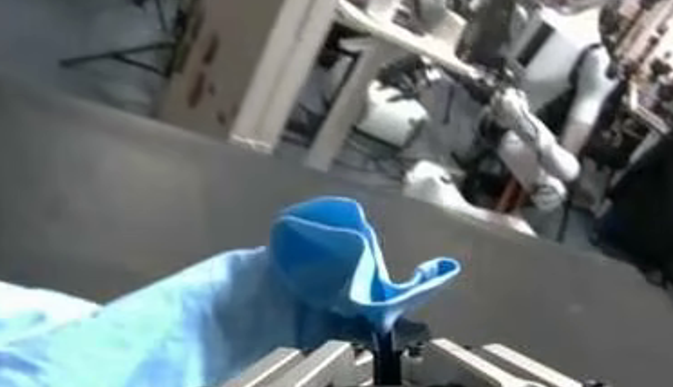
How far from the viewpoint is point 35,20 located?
8.042 ft

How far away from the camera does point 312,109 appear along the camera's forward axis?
299.7 centimetres

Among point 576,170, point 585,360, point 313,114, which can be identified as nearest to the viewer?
point 585,360

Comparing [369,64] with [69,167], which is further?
[369,64]

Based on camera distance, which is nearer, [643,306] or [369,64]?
[643,306]

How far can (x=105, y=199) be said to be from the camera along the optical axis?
1.332 ft

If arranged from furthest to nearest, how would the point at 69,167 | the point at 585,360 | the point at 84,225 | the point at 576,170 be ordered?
1. the point at 576,170
2. the point at 585,360
3. the point at 69,167
4. the point at 84,225

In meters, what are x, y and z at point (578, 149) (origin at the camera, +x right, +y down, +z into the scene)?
(0.811, -0.148, 1.962)

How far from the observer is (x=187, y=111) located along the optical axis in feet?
5.551

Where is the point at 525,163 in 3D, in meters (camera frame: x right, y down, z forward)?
(0.690, -0.108, 2.142)

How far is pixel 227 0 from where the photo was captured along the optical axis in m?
1.549

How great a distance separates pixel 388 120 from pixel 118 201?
2677 mm

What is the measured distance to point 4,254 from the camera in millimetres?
330

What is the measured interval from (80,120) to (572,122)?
177.2 centimetres

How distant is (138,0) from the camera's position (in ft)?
10.459

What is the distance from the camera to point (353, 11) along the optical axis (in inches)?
54.20

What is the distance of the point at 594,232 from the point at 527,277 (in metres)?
3.153

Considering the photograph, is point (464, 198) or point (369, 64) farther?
point (464, 198)

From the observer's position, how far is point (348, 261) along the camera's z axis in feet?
0.859

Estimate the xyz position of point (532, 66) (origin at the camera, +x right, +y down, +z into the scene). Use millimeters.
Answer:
(674, -437, 2011)

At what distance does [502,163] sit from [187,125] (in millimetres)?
1226

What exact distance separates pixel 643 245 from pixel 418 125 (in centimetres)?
128.0

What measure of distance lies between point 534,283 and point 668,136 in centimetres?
257.3
